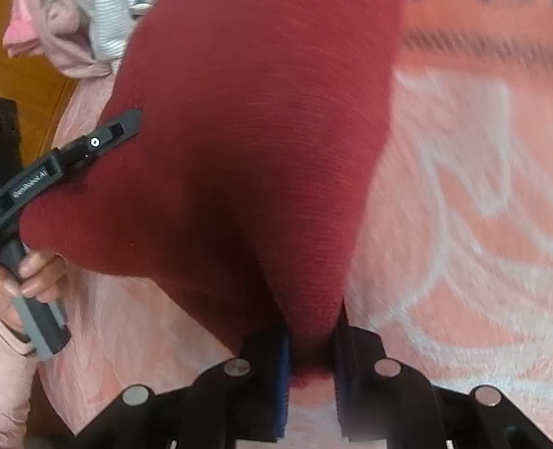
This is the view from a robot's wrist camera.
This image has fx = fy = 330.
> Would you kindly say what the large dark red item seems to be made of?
Soft, stretchy fabric
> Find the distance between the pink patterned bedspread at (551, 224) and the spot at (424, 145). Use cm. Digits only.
6.6
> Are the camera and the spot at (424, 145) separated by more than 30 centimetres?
No
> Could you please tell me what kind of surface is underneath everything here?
A pink and white patterned cloth
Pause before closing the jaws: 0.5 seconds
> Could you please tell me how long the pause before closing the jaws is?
0.5 seconds
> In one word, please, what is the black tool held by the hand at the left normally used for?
Gripping
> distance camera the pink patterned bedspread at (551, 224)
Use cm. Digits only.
9.4
